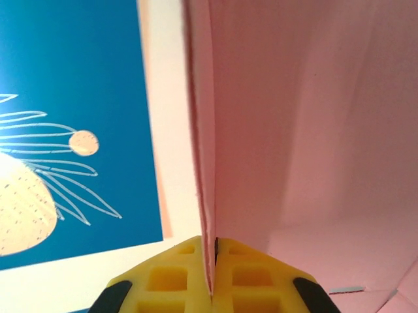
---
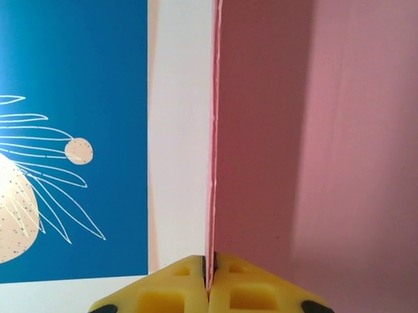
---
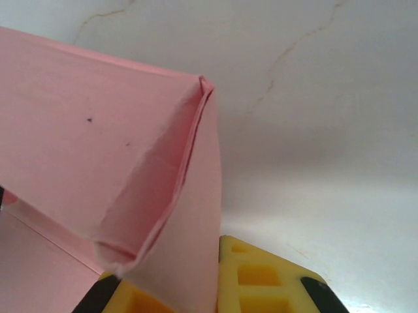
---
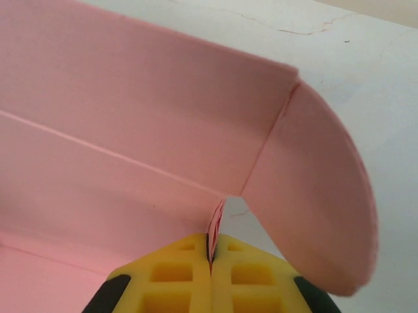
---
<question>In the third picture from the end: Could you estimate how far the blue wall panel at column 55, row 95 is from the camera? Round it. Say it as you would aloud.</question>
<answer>Fourteen inches.</answer>
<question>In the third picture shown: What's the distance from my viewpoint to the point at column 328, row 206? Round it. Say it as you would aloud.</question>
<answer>Five inches.</answer>
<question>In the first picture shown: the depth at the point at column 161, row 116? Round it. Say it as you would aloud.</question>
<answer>Fourteen inches.</answer>
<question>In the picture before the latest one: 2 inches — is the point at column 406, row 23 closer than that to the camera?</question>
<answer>No.</answer>
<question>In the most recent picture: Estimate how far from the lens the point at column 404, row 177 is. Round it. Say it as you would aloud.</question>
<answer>Nine inches.</answer>
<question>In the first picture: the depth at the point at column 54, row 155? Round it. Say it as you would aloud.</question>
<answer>Thirteen inches.</answer>
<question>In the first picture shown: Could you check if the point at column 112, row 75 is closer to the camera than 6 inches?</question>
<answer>No.</answer>
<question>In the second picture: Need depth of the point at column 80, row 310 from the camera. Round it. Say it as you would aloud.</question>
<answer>Seventeen inches.</answer>
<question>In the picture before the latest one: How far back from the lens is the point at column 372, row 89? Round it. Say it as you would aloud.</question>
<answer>Five inches.</answer>
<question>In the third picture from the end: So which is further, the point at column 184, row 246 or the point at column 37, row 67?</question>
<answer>The point at column 184, row 246.</answer>
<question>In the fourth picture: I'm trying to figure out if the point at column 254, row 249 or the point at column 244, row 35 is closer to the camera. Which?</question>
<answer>The point at column 254, row 249.</answer>
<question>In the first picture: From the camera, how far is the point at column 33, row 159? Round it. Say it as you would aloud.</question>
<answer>Thirteen inches.</answer>
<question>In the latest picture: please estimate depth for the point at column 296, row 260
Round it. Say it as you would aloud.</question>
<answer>Three inches.</answer>
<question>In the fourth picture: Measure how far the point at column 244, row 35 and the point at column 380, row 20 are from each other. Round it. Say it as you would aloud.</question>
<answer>Seven inches.</answer>
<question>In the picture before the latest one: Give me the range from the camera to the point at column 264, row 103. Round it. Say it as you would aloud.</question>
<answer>Six inches.</answer>
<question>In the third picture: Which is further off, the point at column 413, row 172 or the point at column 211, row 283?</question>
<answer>The point at column 413, row 172.</answer>
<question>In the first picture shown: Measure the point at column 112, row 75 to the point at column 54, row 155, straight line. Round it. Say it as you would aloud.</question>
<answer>Five inches.</answer>
